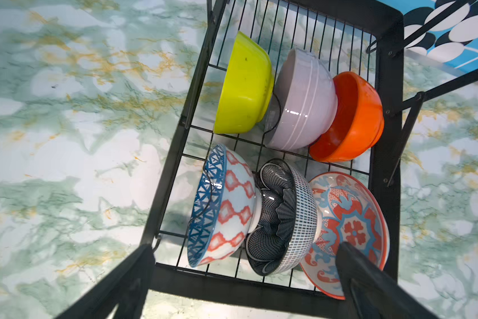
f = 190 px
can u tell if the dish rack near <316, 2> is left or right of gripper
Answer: right
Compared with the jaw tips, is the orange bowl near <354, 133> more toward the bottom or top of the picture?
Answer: top
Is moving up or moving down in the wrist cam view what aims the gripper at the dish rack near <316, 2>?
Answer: up
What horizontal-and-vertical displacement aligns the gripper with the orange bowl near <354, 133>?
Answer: 12 centimetres to the right, then 1 centimetre up
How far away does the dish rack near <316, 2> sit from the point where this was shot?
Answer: approx. 32 centimetres
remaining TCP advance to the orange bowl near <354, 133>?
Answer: approx. 13 centimetres
